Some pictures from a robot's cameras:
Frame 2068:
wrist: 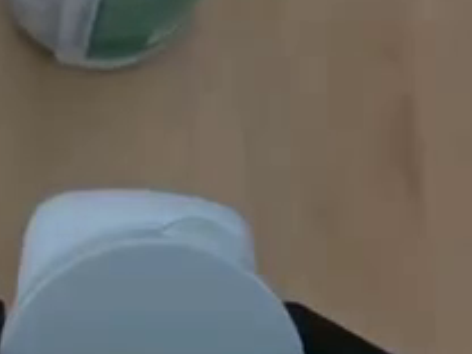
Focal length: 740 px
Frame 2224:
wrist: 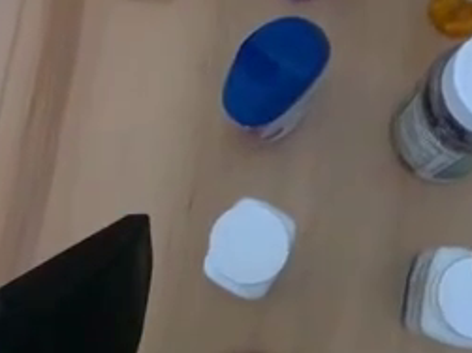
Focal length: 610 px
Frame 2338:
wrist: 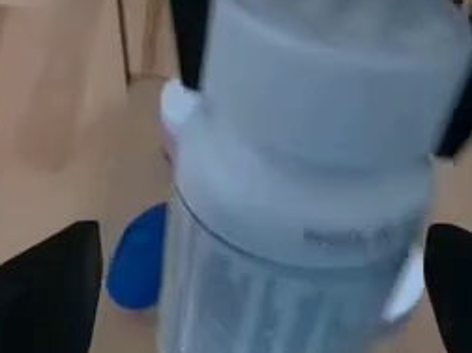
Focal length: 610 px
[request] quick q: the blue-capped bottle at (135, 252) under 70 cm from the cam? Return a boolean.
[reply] true
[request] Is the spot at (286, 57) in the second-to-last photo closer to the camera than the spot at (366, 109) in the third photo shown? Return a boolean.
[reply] false
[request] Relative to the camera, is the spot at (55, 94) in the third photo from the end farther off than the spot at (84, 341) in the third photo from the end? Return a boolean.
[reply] true
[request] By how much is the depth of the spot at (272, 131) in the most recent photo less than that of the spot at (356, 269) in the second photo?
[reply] 28.8 cm
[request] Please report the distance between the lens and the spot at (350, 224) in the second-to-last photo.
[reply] 38.7 cm
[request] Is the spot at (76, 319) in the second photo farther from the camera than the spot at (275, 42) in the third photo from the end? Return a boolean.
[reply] false
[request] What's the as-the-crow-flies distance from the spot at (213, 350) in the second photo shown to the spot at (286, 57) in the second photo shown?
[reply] 18.5 cm
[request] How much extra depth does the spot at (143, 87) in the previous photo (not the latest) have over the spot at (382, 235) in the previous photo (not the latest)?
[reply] 7.1 cm
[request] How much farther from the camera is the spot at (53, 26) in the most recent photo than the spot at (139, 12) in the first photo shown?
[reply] 33.4 cm
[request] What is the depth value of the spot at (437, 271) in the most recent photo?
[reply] 10.5 cm
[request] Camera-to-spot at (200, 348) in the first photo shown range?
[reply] 9.2 cm
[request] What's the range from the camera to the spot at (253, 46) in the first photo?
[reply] 30.3 cm
